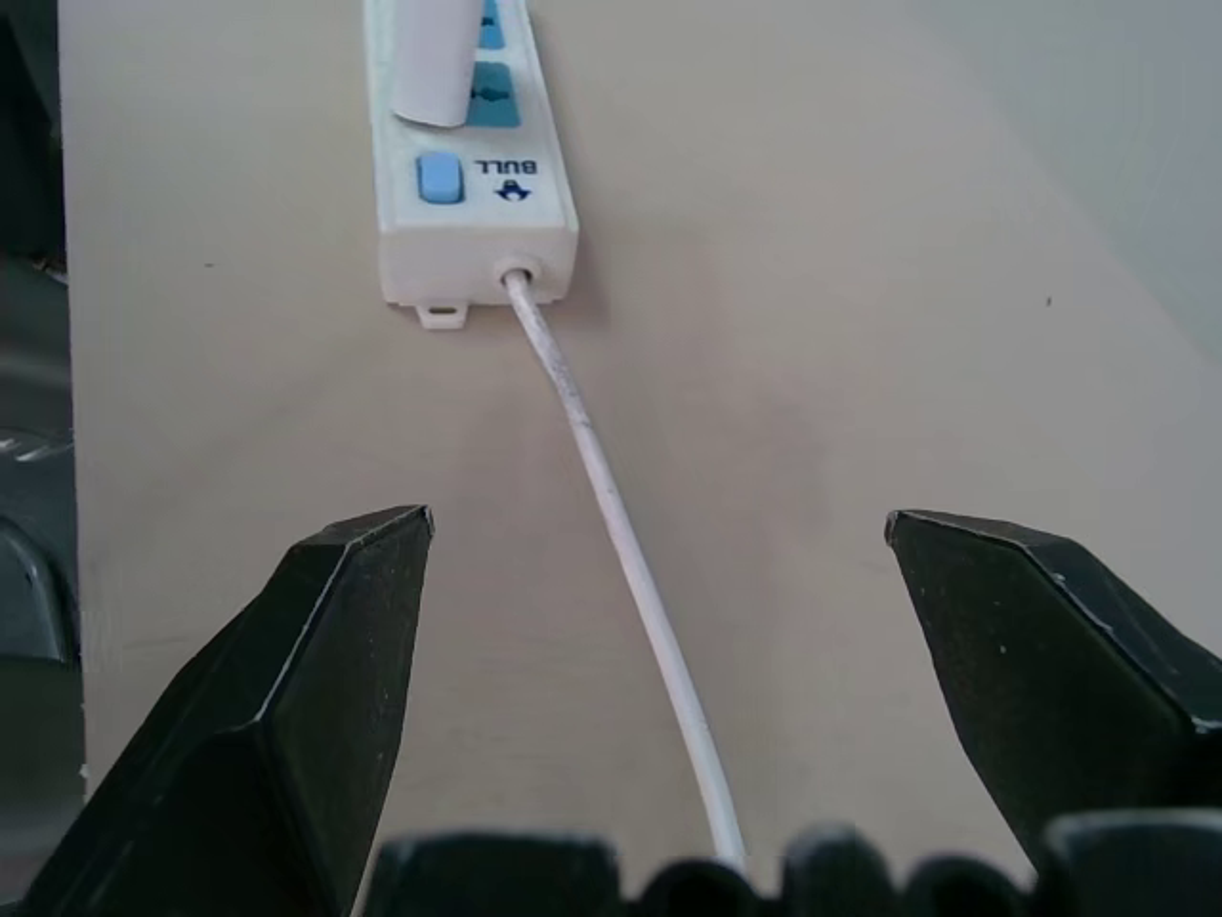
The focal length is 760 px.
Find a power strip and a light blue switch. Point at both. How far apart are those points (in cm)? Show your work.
Power strip: at (472, 195), depth ≈ 20.7 cm
Light blue switch: at (440, 170), depth ≈ 20.7 cm
Difference across the image ≈ 1.1 cm
Depth difference = 20.7 − 20.7 = 0.0 cm
Total distance = √(difference across the image² + depth difference²) = √(1.1² + 0.0²) = 1.1 cm
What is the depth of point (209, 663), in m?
0.062
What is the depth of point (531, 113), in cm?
23.1
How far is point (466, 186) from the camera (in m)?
0.209
